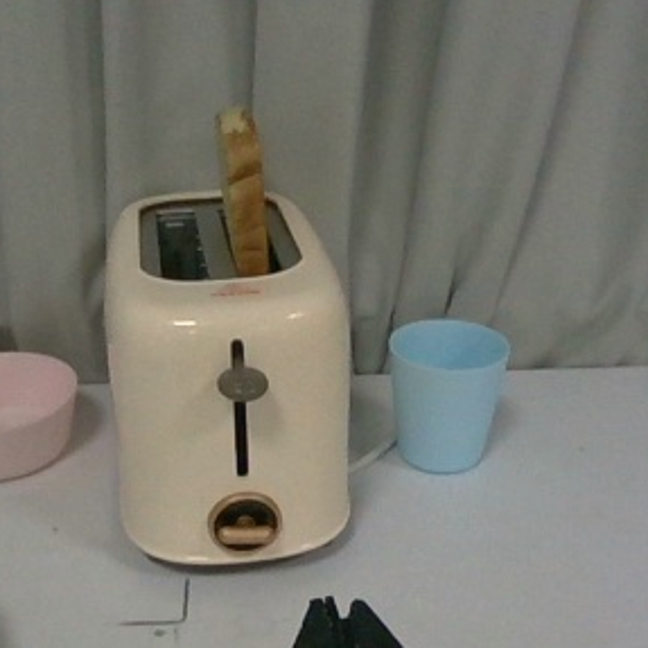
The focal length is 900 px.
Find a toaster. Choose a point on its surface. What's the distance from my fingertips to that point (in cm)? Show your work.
Where the fingertips would meet: at (299, 617), depth ≈ 10.0 cm
Toaster: at (224, 360), depth ≈ 44.6 cm
Ahead = object depth − fingertip depth = 44.6 − 10.0 = 34.6 cm
Right of the fingertips ≈ -1.0 cm
Down from the fingertips ≈ -5.0 cm
Straight-line distance = √(ahead² + right² + down²) = √(34.6² + (-1.0)² + (-5.0)²) = 35.0 cm
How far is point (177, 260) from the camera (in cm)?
51.7
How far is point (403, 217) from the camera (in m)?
0.635
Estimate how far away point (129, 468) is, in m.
0.488
